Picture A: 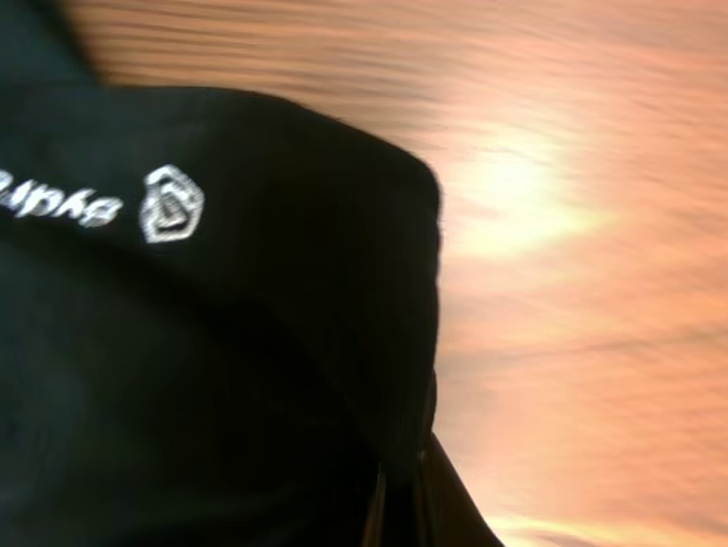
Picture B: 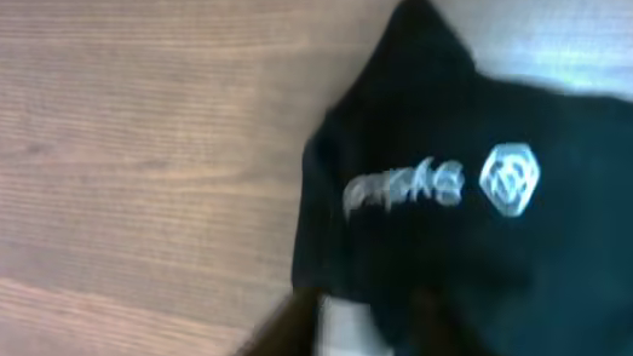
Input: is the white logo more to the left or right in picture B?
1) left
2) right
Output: 2) right
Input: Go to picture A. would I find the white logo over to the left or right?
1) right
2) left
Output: 2) left
